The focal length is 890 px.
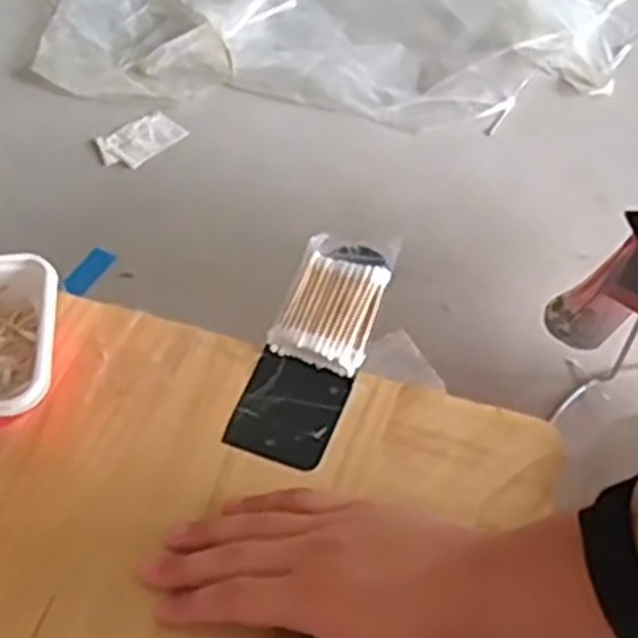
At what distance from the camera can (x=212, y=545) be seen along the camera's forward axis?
0.462 m

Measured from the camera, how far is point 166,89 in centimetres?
142.4

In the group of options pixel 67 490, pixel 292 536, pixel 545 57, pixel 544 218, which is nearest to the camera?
pixel 292 536

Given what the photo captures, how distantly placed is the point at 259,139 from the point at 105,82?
25.9cm

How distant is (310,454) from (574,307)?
365 mm

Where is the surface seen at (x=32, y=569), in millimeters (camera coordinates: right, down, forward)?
(-155, 135, 478)

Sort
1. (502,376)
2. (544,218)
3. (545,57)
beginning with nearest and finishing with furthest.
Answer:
1. (502,376)
2. (544,218)
3. (545,57)

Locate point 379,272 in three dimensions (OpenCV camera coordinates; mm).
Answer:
(39, -30, 573)

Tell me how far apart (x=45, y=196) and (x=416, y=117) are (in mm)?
570

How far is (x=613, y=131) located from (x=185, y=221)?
659 millimetres

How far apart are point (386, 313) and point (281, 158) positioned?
31.5cm

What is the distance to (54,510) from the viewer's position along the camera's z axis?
50.0 cm

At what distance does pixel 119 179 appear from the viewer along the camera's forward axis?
4.328ft

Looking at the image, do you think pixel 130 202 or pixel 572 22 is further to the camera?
pixel 572 22

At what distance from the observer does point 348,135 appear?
1.341 meters

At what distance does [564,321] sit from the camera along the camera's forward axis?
817 millimetres

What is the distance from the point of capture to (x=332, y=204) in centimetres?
128.7

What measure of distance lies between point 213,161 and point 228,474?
2.968 ft

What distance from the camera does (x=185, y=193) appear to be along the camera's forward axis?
1.315m

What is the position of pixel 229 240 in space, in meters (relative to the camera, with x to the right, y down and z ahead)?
(-0.127, -0.111, 1.264)

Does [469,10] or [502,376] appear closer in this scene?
[502,376]

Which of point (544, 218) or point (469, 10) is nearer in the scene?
point (544, 218)

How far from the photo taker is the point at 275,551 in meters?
0.439
